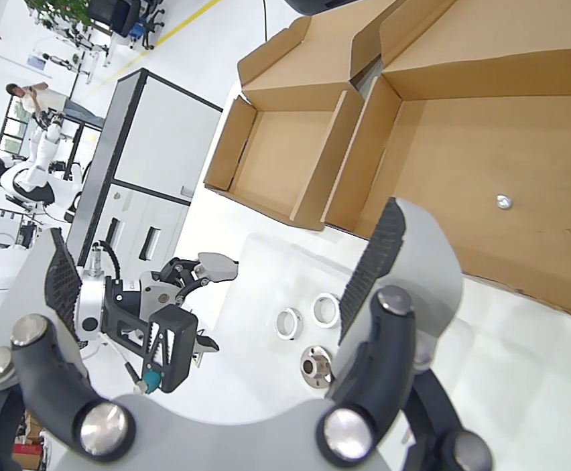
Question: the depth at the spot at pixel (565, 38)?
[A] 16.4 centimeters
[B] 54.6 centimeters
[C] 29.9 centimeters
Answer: [C]

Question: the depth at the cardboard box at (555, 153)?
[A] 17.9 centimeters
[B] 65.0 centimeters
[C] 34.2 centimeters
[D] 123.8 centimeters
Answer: [C]

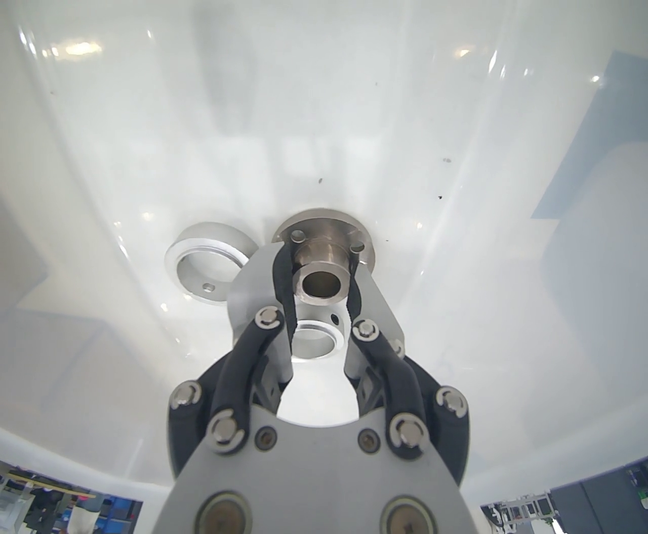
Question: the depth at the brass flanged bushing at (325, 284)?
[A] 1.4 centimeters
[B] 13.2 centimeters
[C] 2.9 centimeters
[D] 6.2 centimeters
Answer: [B]

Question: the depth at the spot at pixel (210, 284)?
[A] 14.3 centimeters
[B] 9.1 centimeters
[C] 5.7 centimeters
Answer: [A]

